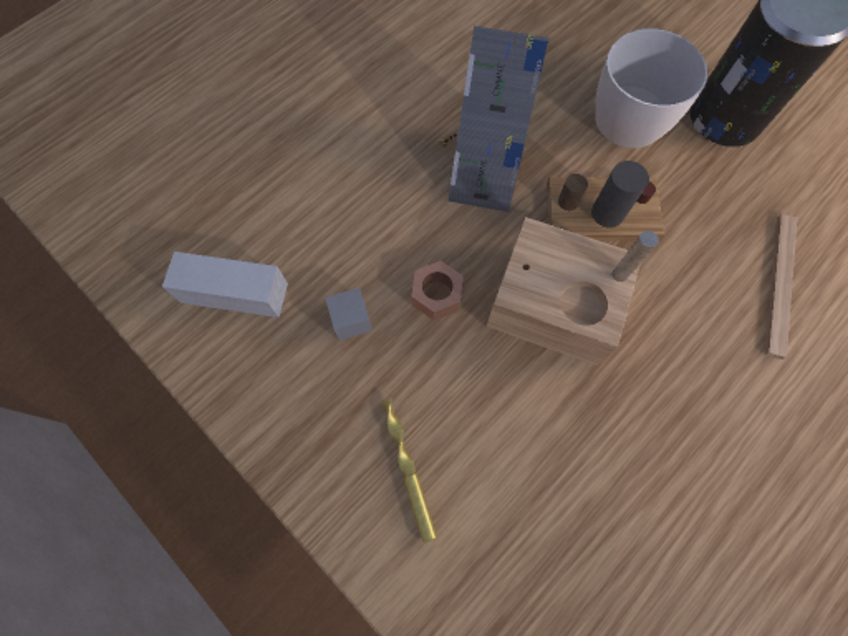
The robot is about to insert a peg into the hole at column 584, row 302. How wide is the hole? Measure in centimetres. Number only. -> 3.4
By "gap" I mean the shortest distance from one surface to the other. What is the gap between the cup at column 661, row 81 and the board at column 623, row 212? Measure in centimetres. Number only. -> 3.4
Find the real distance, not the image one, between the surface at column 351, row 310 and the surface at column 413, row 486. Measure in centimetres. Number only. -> 13.6
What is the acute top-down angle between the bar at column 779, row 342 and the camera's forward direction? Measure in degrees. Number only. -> 17
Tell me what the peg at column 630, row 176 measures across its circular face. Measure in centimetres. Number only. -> 2.8
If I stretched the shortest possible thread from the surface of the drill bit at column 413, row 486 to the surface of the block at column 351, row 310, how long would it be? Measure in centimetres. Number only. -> 5.9
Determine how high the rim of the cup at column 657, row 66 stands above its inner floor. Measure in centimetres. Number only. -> 5.7
